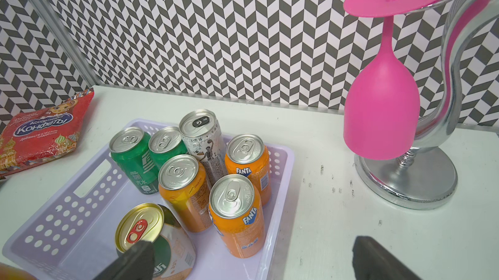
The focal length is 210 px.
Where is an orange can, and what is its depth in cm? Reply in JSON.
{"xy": [236, 205], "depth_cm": 23.5}
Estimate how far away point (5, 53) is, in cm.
55.1
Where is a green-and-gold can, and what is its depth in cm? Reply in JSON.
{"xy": [149, 223], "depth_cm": 23.5}
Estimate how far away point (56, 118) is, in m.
0.54
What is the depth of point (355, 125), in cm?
25.7
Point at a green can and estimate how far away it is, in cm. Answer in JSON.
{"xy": [129, 144], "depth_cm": 32.8}
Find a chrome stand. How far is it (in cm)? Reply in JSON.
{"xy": [417, 184], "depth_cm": 32.6}
